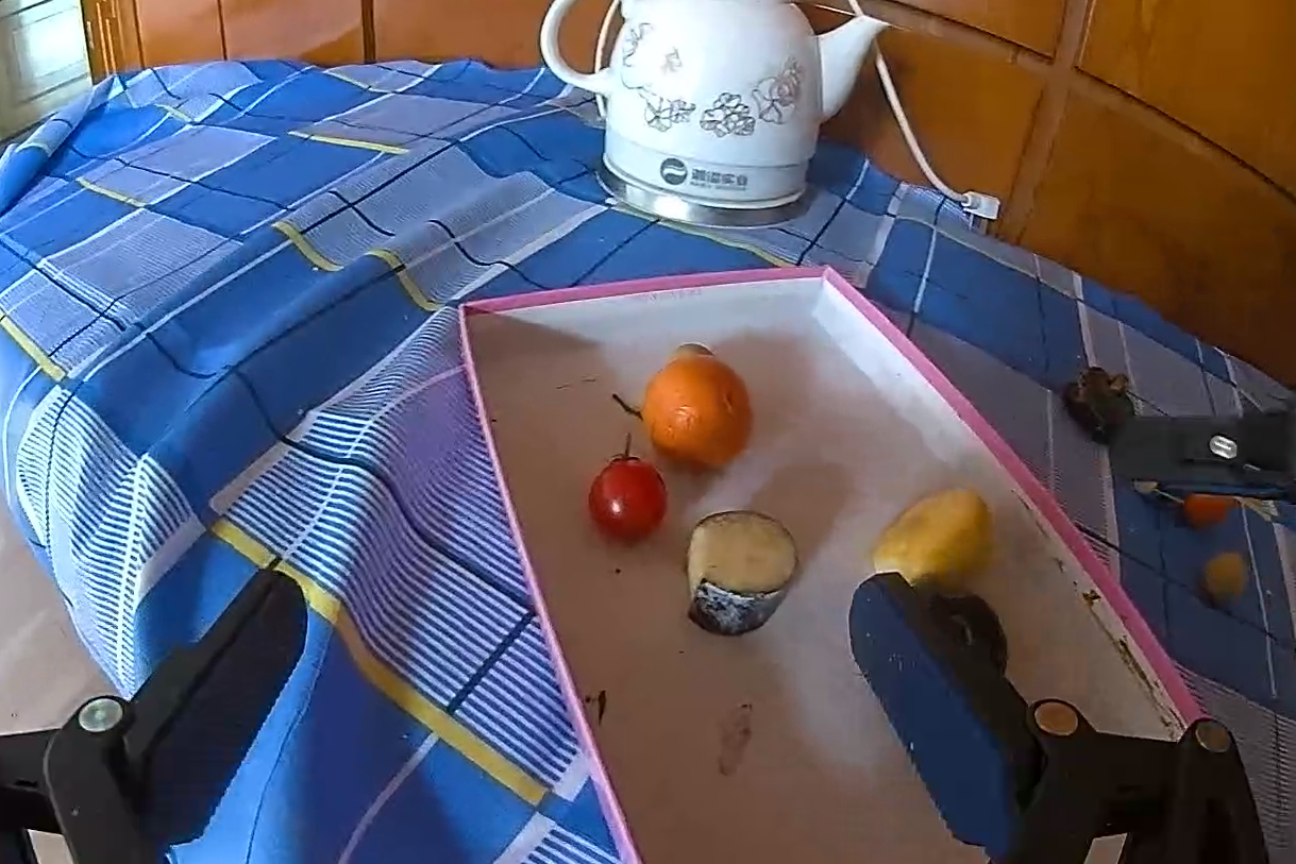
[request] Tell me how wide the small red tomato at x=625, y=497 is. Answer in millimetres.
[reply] 26 mm
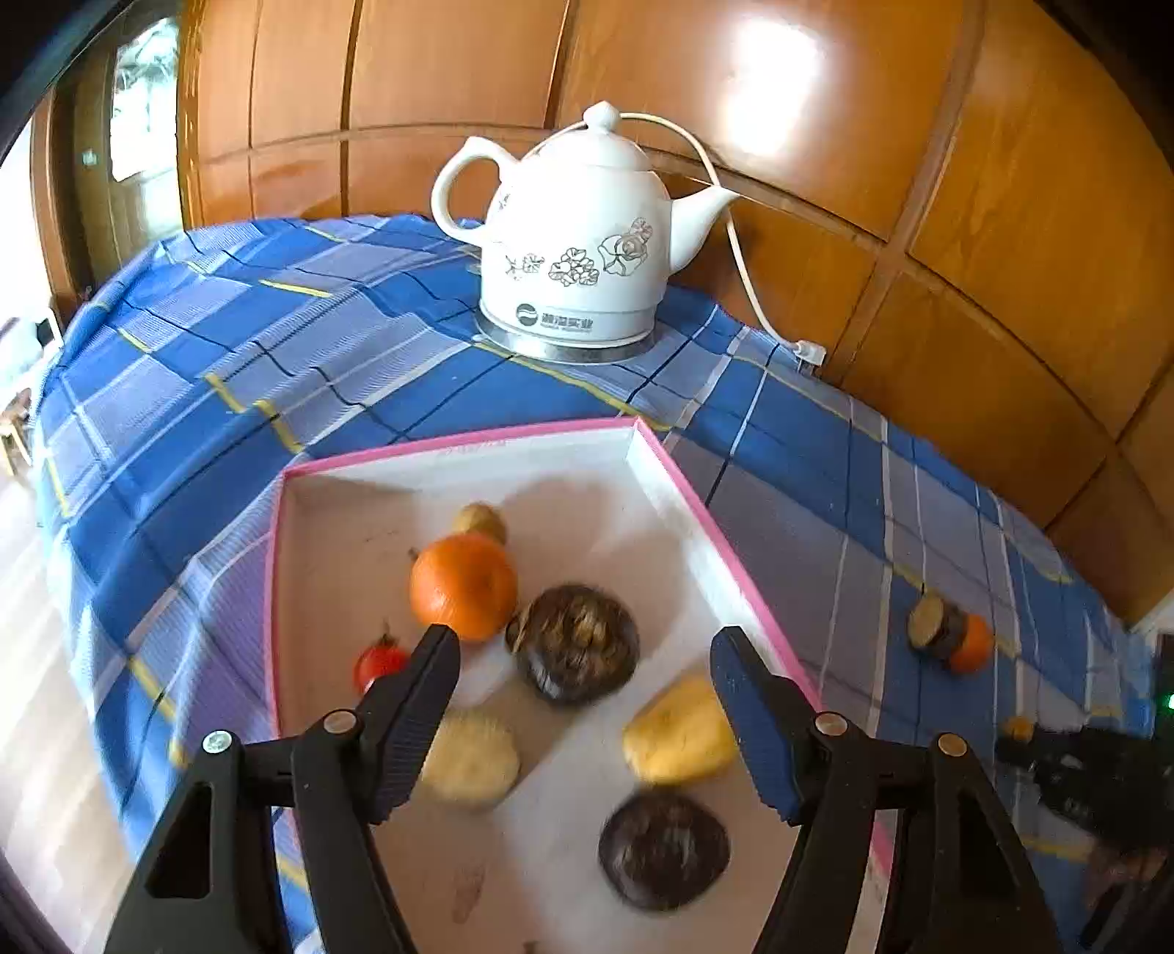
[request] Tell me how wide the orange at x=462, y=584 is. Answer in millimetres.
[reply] 40 mm
